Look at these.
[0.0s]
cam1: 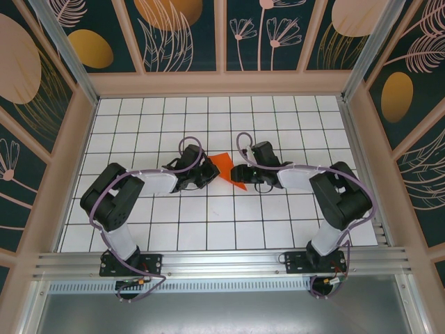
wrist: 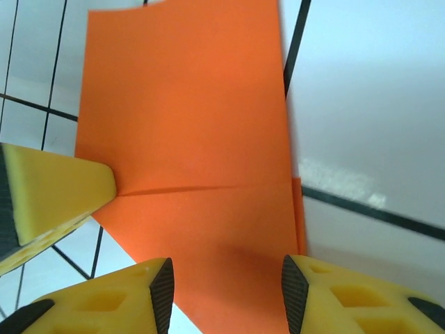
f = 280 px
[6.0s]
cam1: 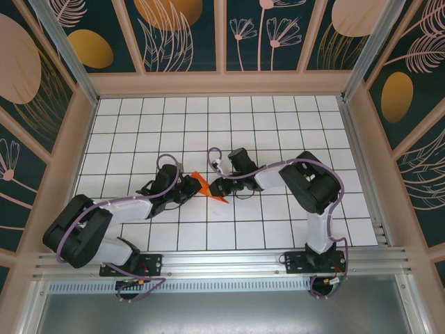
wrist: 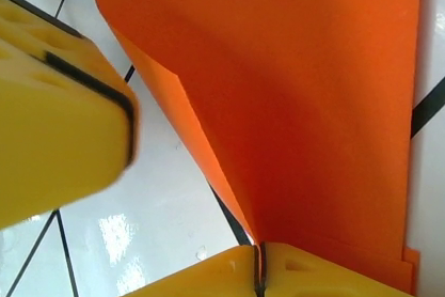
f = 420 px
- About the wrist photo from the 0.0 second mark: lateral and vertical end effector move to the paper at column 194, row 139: left 2 cm / up 3 cm
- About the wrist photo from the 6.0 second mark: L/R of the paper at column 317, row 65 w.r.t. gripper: right
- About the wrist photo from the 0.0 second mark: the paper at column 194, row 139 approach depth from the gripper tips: 5 cm
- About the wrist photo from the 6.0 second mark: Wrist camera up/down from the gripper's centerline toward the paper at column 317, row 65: up
